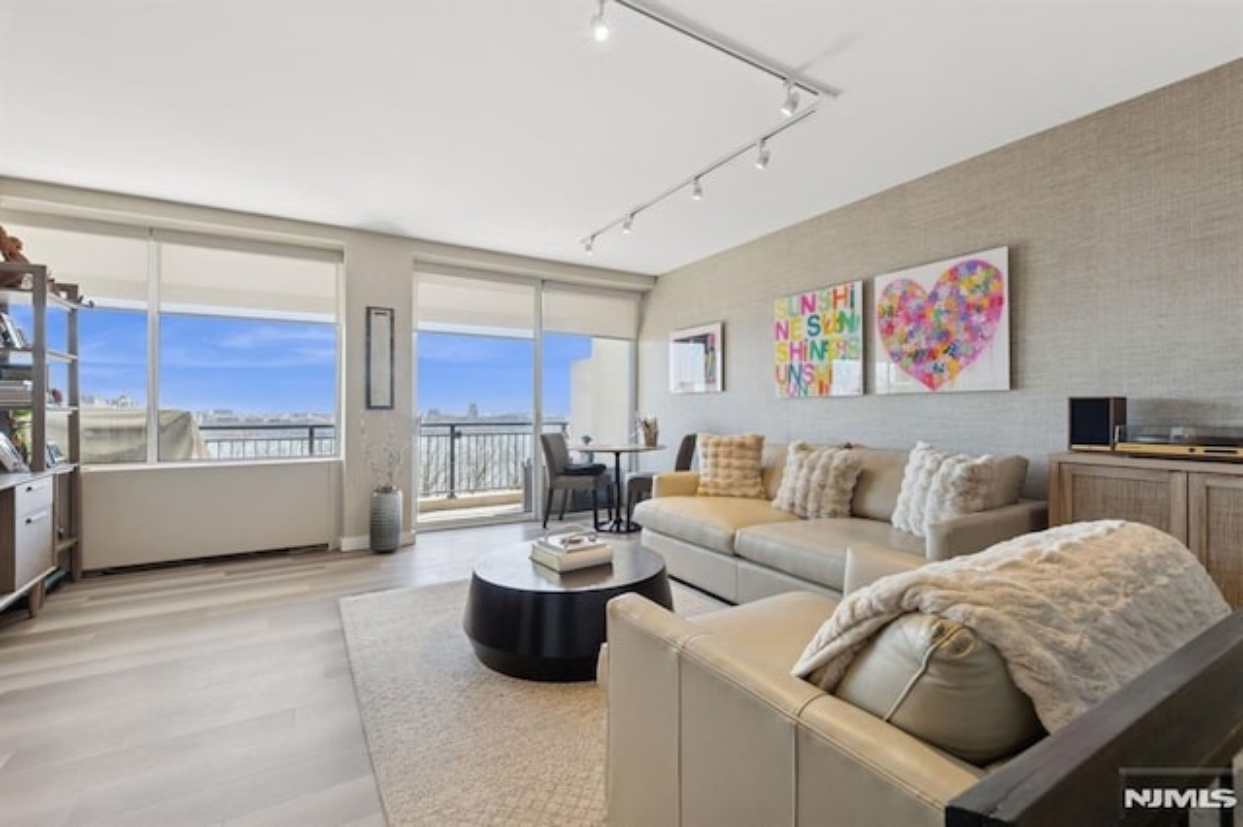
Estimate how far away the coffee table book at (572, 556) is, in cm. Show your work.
Opposite edges: (530, 556), (613, 556)
Physical span ≈ 39.3 cm
Span in pixels = 613 - 530 = 83 px
Focal length ≈ 560 px
Depth = focal length × physical span / span in pixels = 560 × 39.3 / 83 = 265.2 cm
